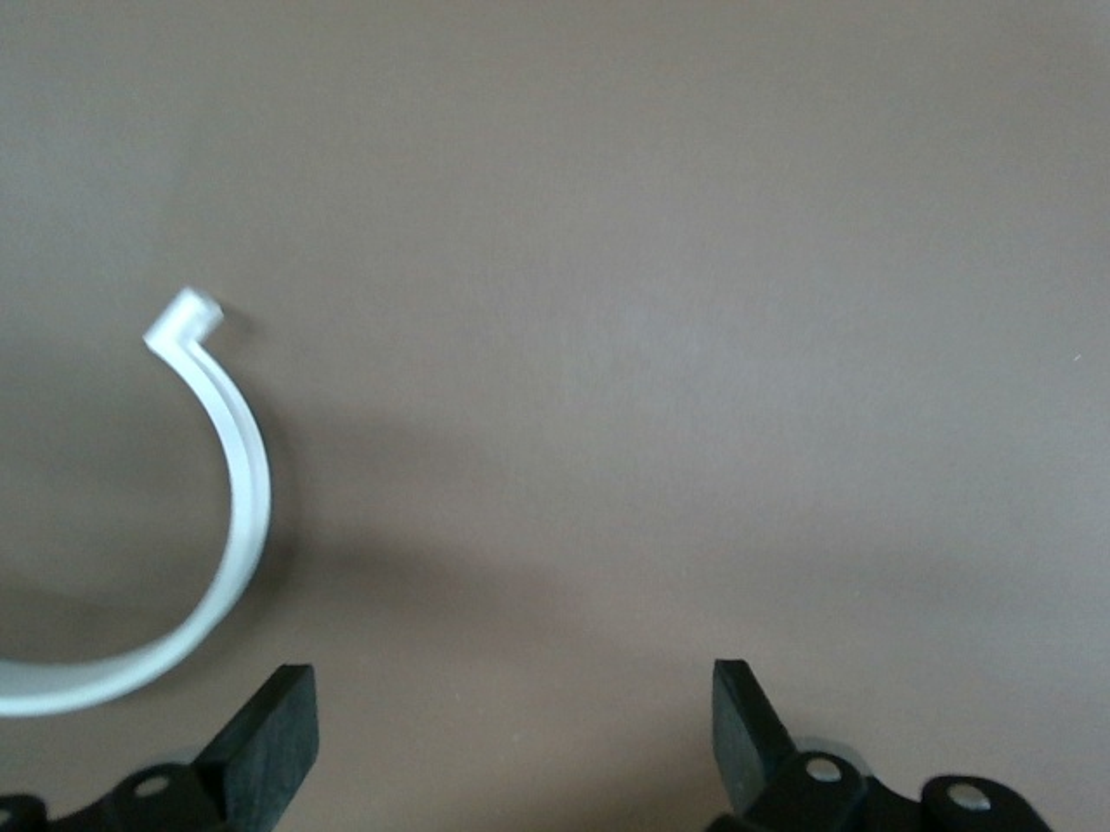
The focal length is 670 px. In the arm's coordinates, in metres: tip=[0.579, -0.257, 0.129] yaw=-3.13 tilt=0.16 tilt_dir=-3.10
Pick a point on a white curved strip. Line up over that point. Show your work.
White curved strip: pixel (32, 689)
Where the gripper would land: (488, 539)
Gap right in the picture ~ -0.184 m
Gap up in the picture ~ -0.048 m
Picture right, in the arm's axes = (cos(yaw), sin(yaw)) = (cos(-3.13), sin(-3.13)) = (-1.000, -0.012)
Picture up, in the arm's axes = (-sin(yaw), cos(yaw)) = (0.012, -1.000)
Move = gap right * picture right + gap up * picture up = -0.184 * (-1.000, -0.012) + (-0.048) * (0.012, -1.000) = (0.183, 0.050) m
Goal = tip + move = (0.579, -0.257) + (0.183, 0.050) = (0.762, -0.207) m
Distance to move = sqrt(0.183**2 + 0.050**2) = 0.190 m
Lined up before the move (within 0.02 m)? 0.190 >= 0.02, so no
